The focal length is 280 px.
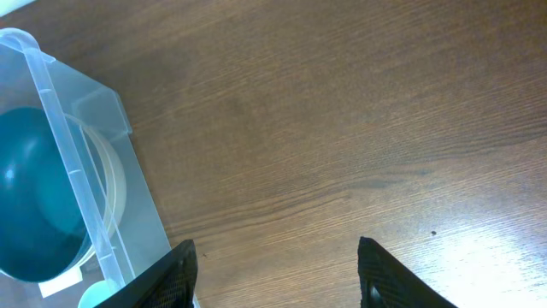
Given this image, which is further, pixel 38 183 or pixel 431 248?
pixel 38 183

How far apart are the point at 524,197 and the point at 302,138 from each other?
257 mm

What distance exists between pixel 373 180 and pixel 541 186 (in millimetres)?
179

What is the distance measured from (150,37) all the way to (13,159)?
24.7cm

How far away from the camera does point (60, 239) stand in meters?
0.370

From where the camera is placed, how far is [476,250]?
0.311 meters

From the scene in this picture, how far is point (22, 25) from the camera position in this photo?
423 millimetres

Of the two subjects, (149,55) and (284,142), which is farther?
(149,55)

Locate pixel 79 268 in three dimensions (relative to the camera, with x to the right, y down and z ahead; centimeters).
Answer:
(-27.0, 16.2, 38.6)

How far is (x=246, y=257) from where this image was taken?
1.154 ft

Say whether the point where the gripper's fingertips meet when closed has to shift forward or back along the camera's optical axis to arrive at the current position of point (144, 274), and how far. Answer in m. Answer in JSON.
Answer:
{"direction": "back", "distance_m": 0.026}

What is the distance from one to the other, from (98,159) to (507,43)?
0.482 m

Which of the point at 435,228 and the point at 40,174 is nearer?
the point at 435,228

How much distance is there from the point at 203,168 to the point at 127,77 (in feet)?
0.567

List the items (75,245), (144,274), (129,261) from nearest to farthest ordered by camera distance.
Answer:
(144,274)
(129,261)
(75,245)

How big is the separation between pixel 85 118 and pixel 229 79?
17.3 cm

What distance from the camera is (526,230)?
1.000ft

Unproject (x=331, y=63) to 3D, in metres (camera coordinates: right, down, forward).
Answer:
(0.075, -0.112, 0.347)

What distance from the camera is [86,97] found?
0.314 metres

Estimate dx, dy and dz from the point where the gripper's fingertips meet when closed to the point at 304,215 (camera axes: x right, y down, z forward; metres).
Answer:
(0.042, 0.042, 0.248)

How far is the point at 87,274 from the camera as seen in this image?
1.261 ft

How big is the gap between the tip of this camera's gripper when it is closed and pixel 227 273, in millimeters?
291

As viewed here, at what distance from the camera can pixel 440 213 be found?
319mm

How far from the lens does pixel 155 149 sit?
0.379 m

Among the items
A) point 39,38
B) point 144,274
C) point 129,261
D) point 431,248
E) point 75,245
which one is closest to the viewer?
point 144,274

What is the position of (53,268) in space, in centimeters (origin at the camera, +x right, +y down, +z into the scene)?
(-26.4, 14.0, 33.4)

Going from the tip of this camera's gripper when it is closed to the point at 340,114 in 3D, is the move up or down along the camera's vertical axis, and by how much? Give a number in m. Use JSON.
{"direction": "up", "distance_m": 0.083}
